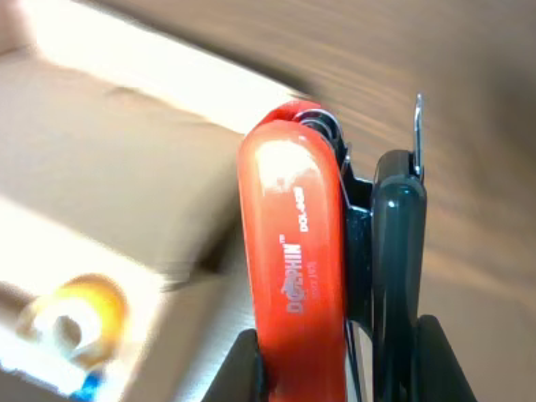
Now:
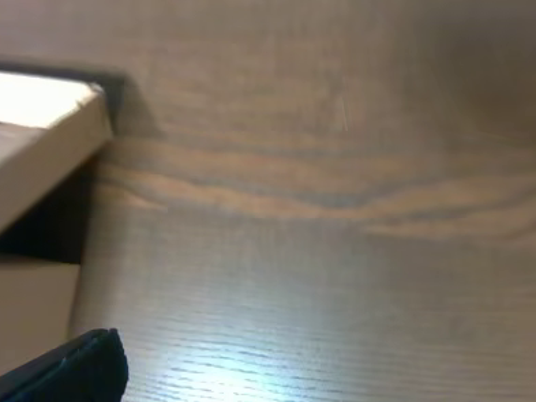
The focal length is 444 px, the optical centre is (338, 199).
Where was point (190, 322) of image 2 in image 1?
hidden
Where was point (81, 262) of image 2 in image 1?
[216, 273]
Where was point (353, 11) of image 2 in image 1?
out of view
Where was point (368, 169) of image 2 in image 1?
out of view
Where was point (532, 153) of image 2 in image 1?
out of view
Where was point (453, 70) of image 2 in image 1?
out of view
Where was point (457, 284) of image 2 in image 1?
out of view
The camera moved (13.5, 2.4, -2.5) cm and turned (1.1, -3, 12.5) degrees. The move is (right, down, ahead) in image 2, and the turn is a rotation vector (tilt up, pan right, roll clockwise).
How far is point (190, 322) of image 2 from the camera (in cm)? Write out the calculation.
In image 1: hidden, so can't triangulate
Depth ≈ 30.7 cm
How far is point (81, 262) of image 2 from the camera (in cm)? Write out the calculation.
In image 1: (216, 273)
Lens distortion: small
Without the rotation = (216, 273) rotated by (-1.1, 3, -12.5) degrees = (260, 303)
Disparity in x = 260 - 81 = 179 px
Pixels from centre = 260 - 338 = -78 px
Depth = (focal length * move right - pixels from centre * move ahead) / disparity = (444 * 13.5 - (-78) * (-2.5)) / 179 = (5994 - 195) / 179 = 5799 / 179 = 32.4 cm
